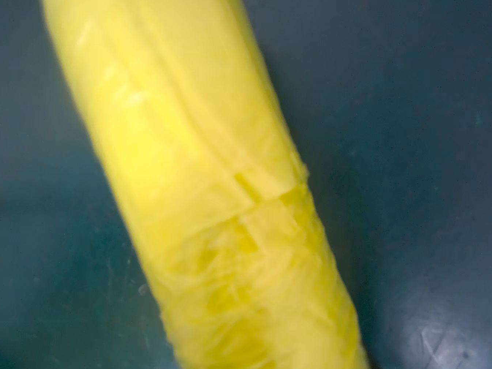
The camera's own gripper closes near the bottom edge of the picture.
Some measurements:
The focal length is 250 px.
Q1. Give the lateral move that would center the gripper on the yellow roll at pixel (164, 68). [centimeters] Round it. Return JSON. Positive means right.
A1. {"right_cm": -3}

Q2. how far is the yellow roll at pixel (164, 68) off the gripper line vertically in the hand cam
[centimeters] Round it. Return JSON. Positive means up.
A2. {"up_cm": 9}

